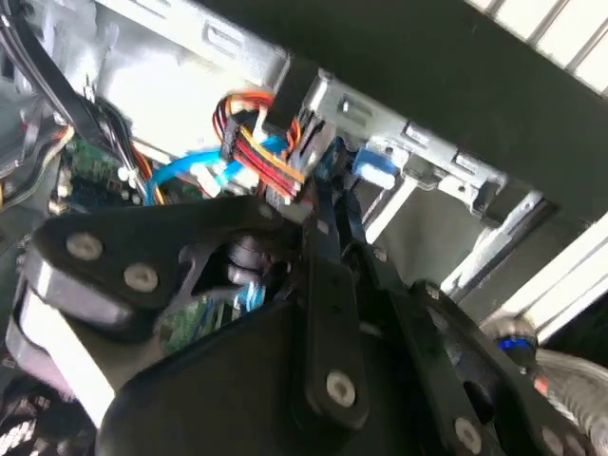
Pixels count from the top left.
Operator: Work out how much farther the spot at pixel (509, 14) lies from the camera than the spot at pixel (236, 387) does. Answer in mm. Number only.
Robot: 199
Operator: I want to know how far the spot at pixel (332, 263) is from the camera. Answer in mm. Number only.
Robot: 98
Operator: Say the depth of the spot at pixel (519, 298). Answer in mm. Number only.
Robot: 409
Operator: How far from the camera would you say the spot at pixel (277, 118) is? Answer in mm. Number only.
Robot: 124
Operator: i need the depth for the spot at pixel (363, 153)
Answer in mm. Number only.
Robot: 144
